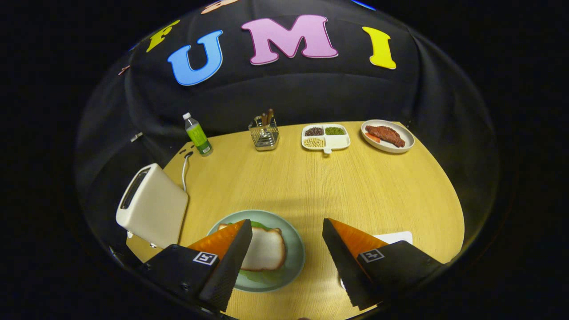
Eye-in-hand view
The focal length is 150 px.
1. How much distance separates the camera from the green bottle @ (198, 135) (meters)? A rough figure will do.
0.48 m.
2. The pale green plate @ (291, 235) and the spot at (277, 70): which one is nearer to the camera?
The pale green plate @ (291, 235).
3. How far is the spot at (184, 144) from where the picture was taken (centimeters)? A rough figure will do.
73 cm.
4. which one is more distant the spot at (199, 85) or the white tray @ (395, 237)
The spot at (199, 85).
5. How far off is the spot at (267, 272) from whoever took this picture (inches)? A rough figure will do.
7 in.
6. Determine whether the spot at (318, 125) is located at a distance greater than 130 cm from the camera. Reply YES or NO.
NO.
